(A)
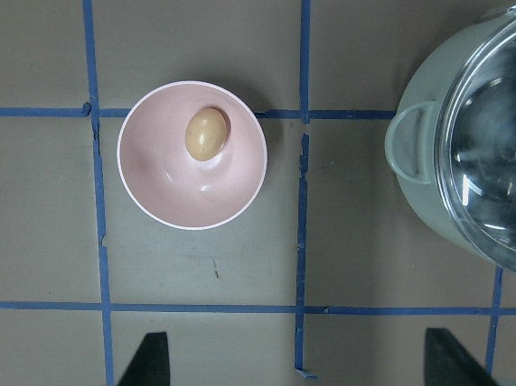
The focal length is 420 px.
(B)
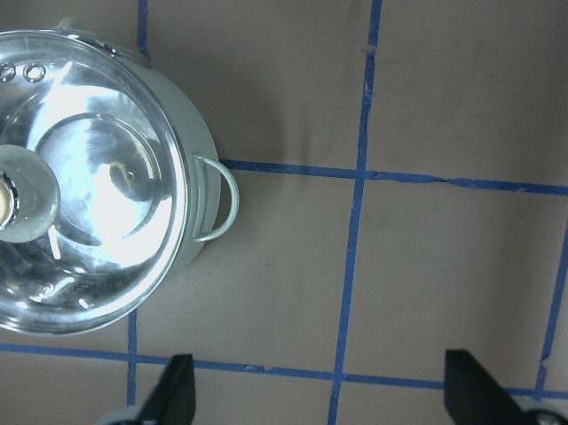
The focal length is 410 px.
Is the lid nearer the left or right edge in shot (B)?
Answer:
left
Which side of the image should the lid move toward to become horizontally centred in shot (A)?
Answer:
left
